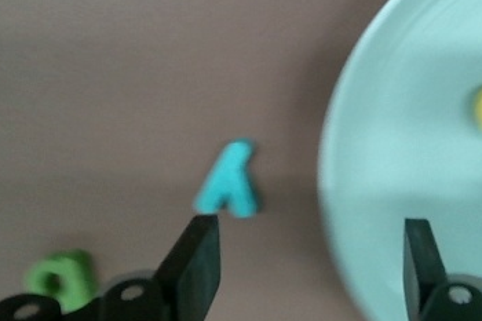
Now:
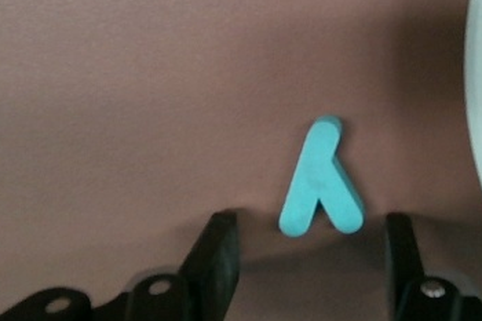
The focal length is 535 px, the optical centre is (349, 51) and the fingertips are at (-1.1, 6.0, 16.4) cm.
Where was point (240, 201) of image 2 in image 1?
[167, 184]
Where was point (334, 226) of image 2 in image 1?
[232, 212]
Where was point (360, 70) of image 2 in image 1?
[269, 113]
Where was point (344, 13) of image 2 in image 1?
[267, 64]
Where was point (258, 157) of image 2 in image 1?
[188, 157]
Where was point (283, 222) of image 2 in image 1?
[196, 204]
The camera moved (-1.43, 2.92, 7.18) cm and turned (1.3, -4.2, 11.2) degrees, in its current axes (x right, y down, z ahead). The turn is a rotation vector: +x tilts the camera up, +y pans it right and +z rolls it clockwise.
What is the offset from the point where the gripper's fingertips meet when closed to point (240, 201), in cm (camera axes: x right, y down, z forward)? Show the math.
Match in image 1: (167, 184)
Lens distortion: small
Corrected for the turn = (167, 184) rotated by (-1.3, 4.2, -11.2) degrees = (238, 223)
Parallax in y = 223 − 201 = 22 px
Pixels from centre = 223 − 51 = 172 px
Depth = (focal length × move down − pixels from centre × move ahead) ÷ parallax = (535 × 2.92 − 172 × 7.18) ÷ 22 = (1562.2 − 1234.96) ÷ 22 = 327.24 ÷ 22 = 14.9 cm
Right of the camera = (x − centre x) × depth ÷ focal length = (240 − 349) × 14.9 ÷ 535 = -3.0 cm
Down from the camera = (y − centre y) × depth ÷ focal length = (201 − 51) × 14.9 ÷ 535 = 4.2 cm
From the fingertips = (right, down, depth) − fingertips = (-3.0, 4.2, 14.9) − (-1.1, 6.0, 16.4) = (-1.9, -1.8, -1.5) cm
If I closed now, would that point be between the fingertips? no
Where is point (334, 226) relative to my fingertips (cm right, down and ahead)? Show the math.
Match in image 1: (232, 212)
Lens distortion: small
Corrected for the turn = (232, 212) rotated by (-1.3, 4.2, -11.2) degrees = (306, 239)
Parallax in x = 306 − 334 = -28 px
Pixels from centre = 306 − 349 = -43 px
Depth = (focal length × move right − pixels from centre × move ahead) ÷ parallax = (535 × (-1.43) − (-43) × 7.18) ÷ (-28) = (-765.05 − (-308.74)) ÷ (-28) = -456.31 ÷ (-28) = 16.3 cm
Right of the camera = (x − centre x) × depth ÷ focal length = (334 − 349) × 16.3 ÷ 535 = -0.5 cm
Down from the camera = (y − centre y) × depth ÷ focal length = (226 − 51) × 16.3 ÷ 535 = 5.3 cm
From the fingertips = (right, down, depth) − fingertips = (-0.5, 5.3, 16.3) − (-1.1, 6.0, 16.4) = (0.6, -0.7, -0.1) cm
If I closed now, would that point be between the fingertips? yes
